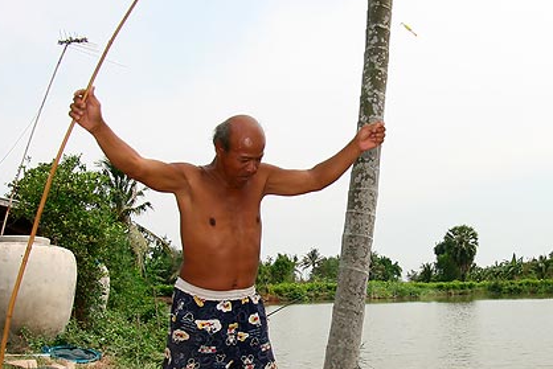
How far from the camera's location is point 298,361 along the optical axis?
14939mm

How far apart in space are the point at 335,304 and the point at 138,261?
10.8 metres

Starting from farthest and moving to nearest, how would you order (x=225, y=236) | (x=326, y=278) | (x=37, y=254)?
(x=326, y=278) → (x=37, y=254) → (x=225, y=236)

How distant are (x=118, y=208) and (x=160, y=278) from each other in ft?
46.4

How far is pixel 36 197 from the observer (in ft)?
41.0

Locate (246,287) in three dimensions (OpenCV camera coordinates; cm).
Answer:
(-14, 51, 365)

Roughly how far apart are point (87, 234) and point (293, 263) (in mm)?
37999

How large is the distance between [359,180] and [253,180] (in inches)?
63.8

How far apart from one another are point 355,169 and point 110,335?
655cm

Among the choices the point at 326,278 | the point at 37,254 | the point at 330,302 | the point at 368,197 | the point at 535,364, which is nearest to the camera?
the point at 368,197

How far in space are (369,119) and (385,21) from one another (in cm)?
75

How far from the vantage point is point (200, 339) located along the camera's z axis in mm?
3527

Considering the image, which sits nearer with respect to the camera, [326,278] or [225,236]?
[225,236]

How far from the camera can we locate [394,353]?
16.7 meters

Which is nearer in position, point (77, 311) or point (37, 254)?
point (37, 254)

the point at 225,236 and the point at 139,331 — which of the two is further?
the point at 139,331

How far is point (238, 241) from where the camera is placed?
11.9 feet

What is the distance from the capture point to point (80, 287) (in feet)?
39.8

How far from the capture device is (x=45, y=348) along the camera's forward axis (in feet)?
29.7

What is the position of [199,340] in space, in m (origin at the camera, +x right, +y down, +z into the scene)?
(-0.36, 0.74, 3.52)

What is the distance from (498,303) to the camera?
1630 inches

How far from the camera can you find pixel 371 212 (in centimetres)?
514

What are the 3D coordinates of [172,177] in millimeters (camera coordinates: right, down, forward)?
(-480, -25, 3605)
